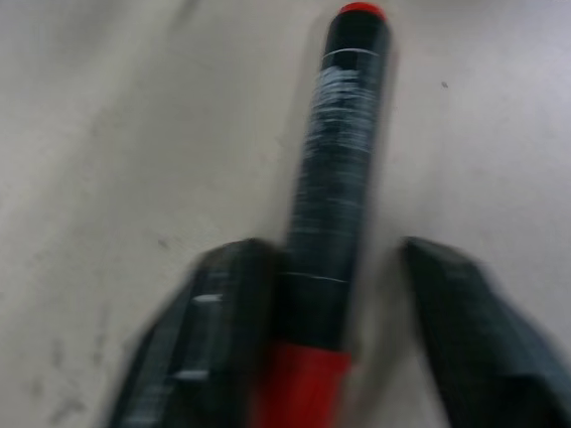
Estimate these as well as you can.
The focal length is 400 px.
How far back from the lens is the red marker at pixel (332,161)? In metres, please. 0.094
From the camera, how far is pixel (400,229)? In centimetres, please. 10.2
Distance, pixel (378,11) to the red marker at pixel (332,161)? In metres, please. 0.046
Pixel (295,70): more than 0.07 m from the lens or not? Yes
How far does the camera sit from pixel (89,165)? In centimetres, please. 11.2
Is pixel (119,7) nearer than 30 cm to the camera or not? Yes
